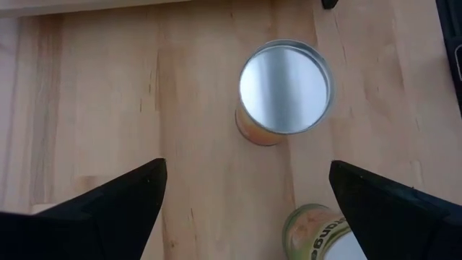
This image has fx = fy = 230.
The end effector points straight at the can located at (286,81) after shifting 1.1 inches right and 1.3 inches up.
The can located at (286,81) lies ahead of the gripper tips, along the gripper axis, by 2.7 inches.
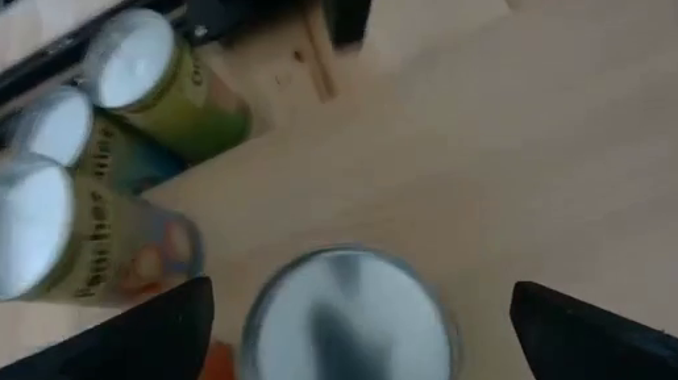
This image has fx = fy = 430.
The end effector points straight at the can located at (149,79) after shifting 4.6 inches left and 2.1 inches up.
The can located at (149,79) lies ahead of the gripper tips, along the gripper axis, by 6.4 inches.
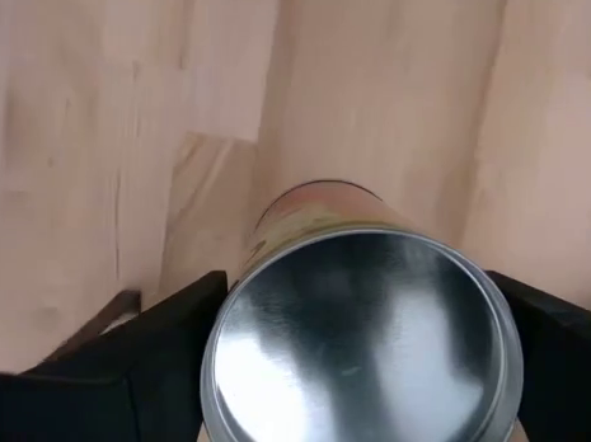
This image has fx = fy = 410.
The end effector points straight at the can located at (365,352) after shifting 0.0 inches right and 0.4 inches down.
